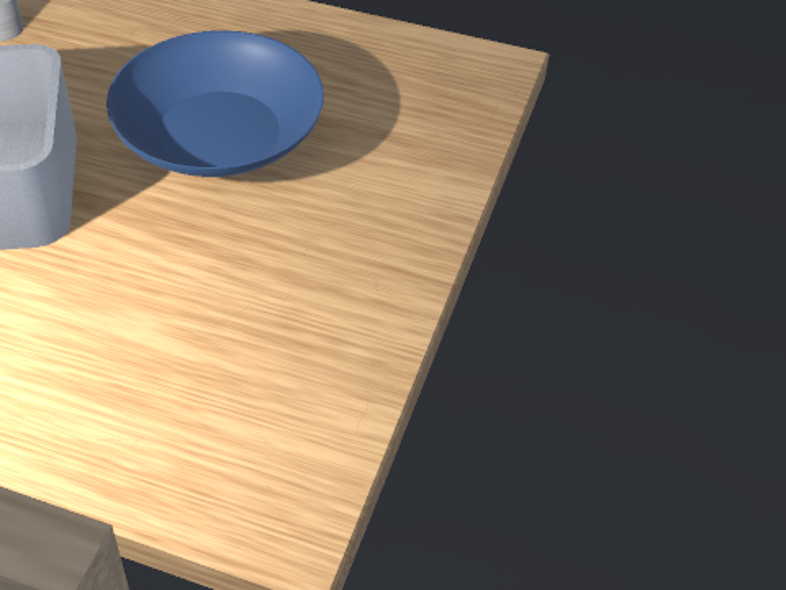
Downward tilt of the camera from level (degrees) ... 48
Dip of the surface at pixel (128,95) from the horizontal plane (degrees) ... 48
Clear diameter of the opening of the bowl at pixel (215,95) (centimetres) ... 16
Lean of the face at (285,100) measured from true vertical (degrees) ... 54
